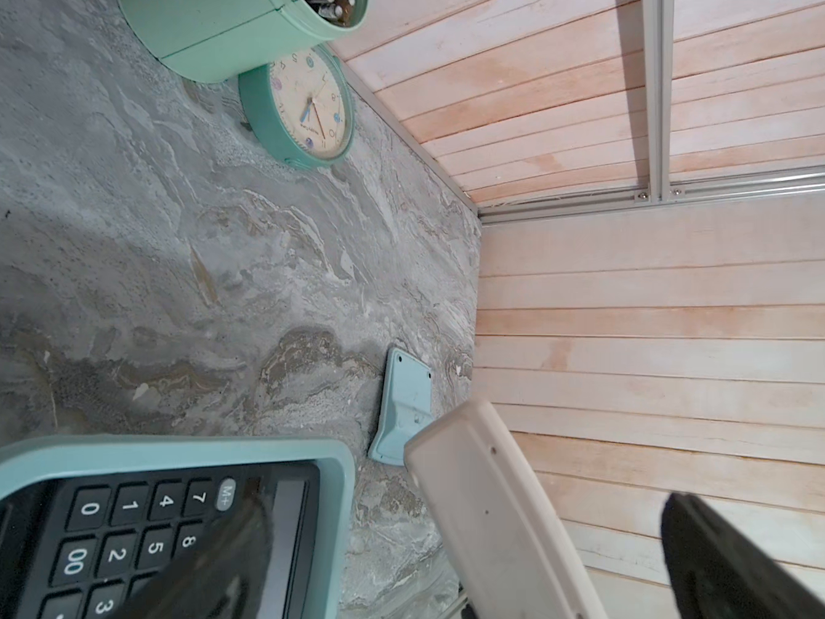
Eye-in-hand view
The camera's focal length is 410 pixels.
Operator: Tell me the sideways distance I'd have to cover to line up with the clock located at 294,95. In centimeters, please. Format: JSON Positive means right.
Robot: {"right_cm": -16.6}
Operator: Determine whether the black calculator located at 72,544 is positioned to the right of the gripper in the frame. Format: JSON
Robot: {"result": false}
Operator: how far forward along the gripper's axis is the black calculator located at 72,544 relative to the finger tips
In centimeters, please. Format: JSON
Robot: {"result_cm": 5.3}
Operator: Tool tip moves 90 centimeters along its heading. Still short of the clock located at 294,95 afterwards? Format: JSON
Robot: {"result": false}
